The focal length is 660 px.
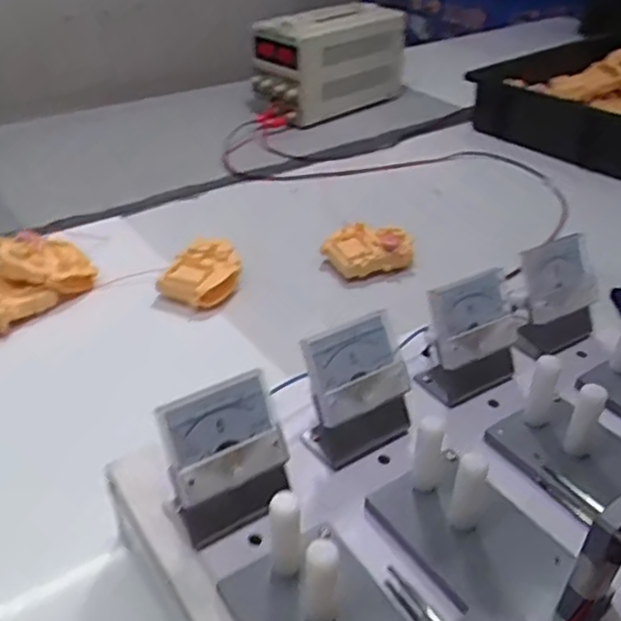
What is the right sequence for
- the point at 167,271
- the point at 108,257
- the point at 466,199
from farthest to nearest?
the point at 466,199 > the point at 108,257 > the point at 167,271

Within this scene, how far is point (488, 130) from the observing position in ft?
3.793

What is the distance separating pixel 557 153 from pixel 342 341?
814 millimetres

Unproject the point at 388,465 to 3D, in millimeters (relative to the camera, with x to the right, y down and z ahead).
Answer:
(50, 98, 419)

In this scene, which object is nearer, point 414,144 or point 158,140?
point 158,140

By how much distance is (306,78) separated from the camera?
112.5cm

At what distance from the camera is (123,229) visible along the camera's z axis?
0.807 meters

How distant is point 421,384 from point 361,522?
13.3 centimetres

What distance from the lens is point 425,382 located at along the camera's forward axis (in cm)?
48.5

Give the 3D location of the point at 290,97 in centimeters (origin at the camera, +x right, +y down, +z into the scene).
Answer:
(-3.4, -36.1, 111.7)

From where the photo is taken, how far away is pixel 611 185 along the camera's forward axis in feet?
3.275

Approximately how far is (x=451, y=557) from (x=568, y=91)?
1197 millimetres

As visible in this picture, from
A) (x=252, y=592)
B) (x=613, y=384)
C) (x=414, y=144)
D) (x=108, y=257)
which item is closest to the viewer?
(x=252, y=592)

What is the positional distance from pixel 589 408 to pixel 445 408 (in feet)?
0.319

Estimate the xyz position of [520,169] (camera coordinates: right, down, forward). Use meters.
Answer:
(0.328, -0.220, 1.031)

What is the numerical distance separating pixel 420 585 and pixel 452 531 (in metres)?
0.037

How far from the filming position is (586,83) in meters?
1.290

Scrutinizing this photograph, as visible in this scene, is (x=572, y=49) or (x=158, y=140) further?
(x=572, y=49)

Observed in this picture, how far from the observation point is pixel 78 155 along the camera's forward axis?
1.041 meters

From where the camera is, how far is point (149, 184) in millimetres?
1058

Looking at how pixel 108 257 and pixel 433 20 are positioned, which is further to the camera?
pixel 433 20

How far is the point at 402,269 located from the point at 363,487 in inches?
15.10

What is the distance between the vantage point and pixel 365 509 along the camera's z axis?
15.24 inches
